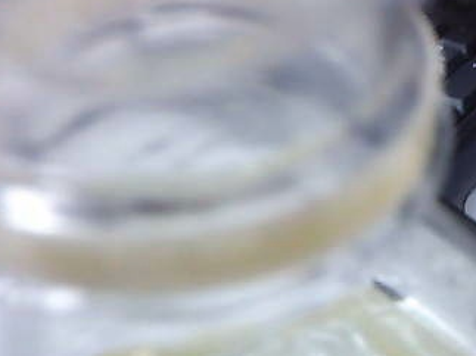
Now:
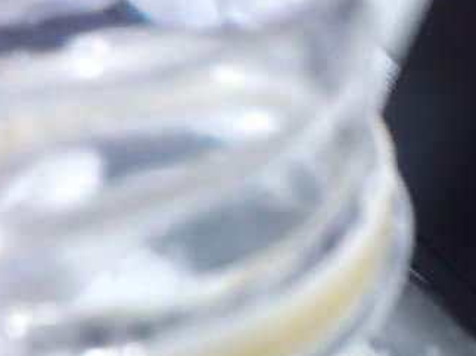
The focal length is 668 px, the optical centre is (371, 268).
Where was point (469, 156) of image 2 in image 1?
out of view
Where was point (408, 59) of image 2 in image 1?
out of view
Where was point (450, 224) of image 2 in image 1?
out of view
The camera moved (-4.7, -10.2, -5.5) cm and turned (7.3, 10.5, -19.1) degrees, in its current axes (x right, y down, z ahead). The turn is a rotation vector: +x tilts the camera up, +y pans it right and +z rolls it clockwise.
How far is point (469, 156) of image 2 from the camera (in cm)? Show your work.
Match in image 1: out of view, so can't triangulate
Depth by eye ≈ 28.5 cm
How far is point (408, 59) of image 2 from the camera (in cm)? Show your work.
Match in image 1: out of view, so can't triangulate
Depth by eye ≈ 29.0 cm
